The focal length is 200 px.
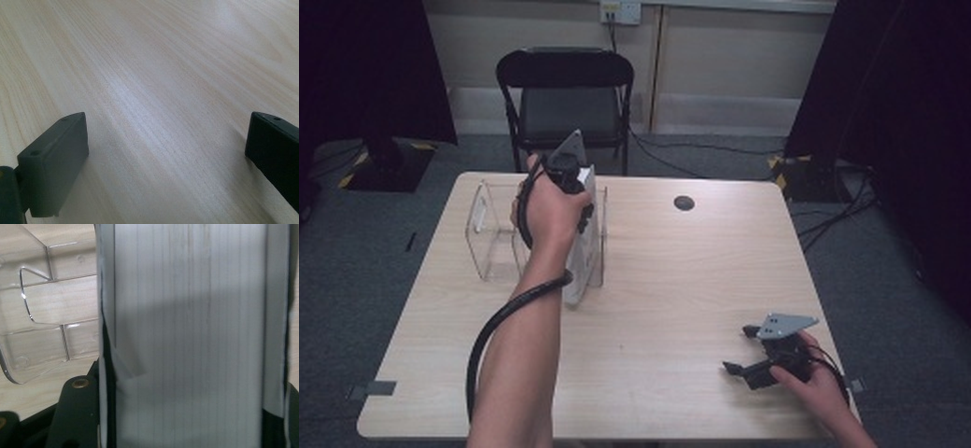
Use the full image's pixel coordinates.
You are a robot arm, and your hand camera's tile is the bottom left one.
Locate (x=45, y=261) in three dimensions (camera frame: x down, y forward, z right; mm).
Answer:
(-92, 246, -129)

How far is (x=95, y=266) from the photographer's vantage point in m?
0.251

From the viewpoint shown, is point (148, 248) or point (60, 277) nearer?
point (148, 248)

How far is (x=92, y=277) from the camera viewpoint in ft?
0.827

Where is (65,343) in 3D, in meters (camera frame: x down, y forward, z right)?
(0.010, 0.257, -0.107)

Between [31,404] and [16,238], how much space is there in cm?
20.9

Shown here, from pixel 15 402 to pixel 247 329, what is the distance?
296 millimetres

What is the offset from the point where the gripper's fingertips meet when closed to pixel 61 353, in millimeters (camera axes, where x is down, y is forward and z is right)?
(15, 144, -121)

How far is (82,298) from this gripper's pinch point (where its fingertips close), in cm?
17.6

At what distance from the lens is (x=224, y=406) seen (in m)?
0.067

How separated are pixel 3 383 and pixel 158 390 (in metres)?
0.272

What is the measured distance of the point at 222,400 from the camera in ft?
0.220

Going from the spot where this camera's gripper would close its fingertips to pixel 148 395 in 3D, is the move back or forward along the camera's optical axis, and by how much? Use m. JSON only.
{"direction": "back", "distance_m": 0.047}

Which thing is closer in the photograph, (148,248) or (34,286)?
(148,248)

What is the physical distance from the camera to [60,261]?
0.248 m

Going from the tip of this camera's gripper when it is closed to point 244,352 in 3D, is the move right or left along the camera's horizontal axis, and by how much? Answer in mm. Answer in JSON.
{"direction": "right", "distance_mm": 23}

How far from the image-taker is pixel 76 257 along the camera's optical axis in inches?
9.78

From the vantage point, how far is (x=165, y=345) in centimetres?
6.6

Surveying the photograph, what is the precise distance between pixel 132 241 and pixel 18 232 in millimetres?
254

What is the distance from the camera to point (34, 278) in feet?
0.810

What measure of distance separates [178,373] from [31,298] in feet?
0.815

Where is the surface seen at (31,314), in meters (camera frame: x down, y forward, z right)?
(-0.028, 0.251, -0.149)

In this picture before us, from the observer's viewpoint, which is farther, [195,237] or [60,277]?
[60,277]

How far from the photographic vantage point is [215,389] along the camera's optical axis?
6.7 cm
